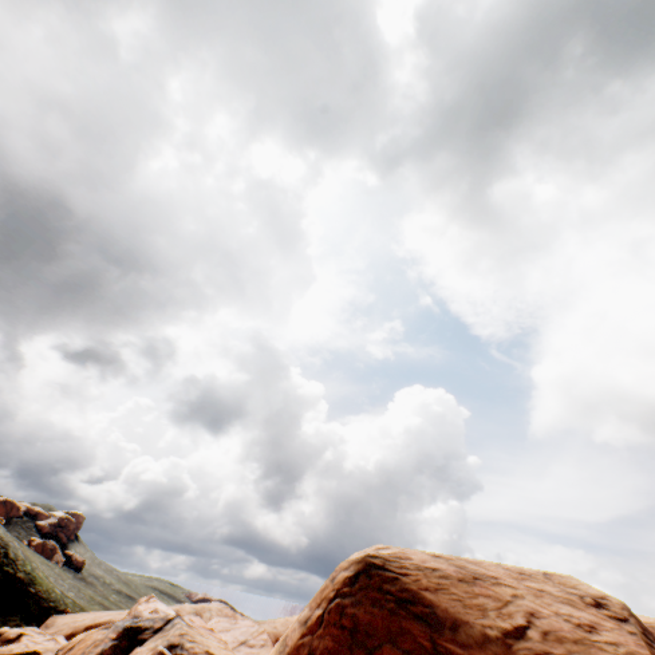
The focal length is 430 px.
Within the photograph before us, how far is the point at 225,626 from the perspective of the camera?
83.3 feet

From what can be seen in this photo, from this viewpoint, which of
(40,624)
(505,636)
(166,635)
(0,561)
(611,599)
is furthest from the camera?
(0,561)

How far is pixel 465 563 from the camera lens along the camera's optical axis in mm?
13278

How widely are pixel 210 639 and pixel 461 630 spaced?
1545 cm

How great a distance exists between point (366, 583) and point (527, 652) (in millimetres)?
3813

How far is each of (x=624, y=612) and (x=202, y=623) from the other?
62.2 feet

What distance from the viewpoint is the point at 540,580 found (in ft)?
44.2

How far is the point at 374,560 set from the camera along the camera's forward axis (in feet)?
36.2

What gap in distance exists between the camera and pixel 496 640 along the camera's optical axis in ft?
29.8

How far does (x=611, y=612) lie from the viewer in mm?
11631

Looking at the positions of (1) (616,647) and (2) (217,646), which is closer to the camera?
(1) (616,647)

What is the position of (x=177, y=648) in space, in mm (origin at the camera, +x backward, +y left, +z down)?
(-18079, 6360, 13958)

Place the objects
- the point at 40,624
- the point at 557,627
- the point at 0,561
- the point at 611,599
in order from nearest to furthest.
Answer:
the point at 557,627 → the point at 611,599 → the point at 40,624 → the point at 0,561

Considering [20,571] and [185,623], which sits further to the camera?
[20,571]

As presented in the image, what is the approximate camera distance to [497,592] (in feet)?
35.9

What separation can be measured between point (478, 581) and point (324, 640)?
14.7ft

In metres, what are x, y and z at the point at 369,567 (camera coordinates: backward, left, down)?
(-10.83, -1.13, 6.33)

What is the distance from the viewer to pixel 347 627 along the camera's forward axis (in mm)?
9773

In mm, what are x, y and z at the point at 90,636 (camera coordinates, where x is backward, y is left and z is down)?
(-21492, 11868, 15808)

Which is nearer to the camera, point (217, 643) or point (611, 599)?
point (611, 599)

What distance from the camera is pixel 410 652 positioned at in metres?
8.88

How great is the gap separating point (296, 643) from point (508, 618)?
17.4ft

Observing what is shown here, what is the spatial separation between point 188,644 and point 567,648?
16008mm
